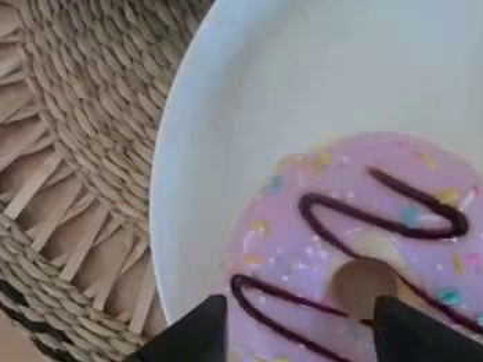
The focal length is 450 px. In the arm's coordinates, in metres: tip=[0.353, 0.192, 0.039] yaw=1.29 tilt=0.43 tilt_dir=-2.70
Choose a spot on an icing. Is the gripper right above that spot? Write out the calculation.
Icing: at (292, 310)
Going straight down, the gripper lands at: (313, 315)
Offset right in the image ≈ -0.006 m
Offset up in the image ≈ 0.001 m
Image right, in the arm's axes = (cos(yaw), sin(yaw)) = (cos(1.29), sin(1.29)) = (0.277, 0.961)
Image up, in the arm's axes = (-sin(yaw), cos(yaw)) = (-0.961, 0.277)
Move = offset right × image right + offset up × image up = -0.006 × (0.277, 0.961) + 0.001 × (-0.961, 0.277) = (-0.003, -0.005) m
Goal = tip + move = (0.353, 0.192) + (-0.003, -0.005) = (0.350, 0.187) m
Distance to move = √((-0.003)² + (-0.005)²) = 0.006 m
Lined up (within 0.02 m)? 0.006 < 0.02, so yes
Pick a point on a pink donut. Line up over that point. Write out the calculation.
Pink donut: at (384, 275)
Going straight down, the gripper lands at: (313, 315)
Offset right in the image ≈ 0.018 m
Offset up in the image ≈ 0.011 m
Image right, in the arm's axes = (cos(yaw), sin(yaw)) = (cos(1.29), sin(1.29)) = (0.277, 0.961)
Image up, in the arm's axes = (-sin(yaw), cos(yaw)) = (-0.961, 0.277)
Move = offset right × image right + offset up × image up = 0.018 × (0.277, 0.961) + 0.011 × (-0.961, 0.277) = (-0.006, 0.020) m
Goal = tip + move = (0.353, 0.192) + (-0.006, 0.020) = (0.347, 0.212) m
Distance to move = √((-0.006)² + 0.020²) = 0.021 m
Lined up before moving (within 0.02 m)? 0.021 ≥ 0.02, so no
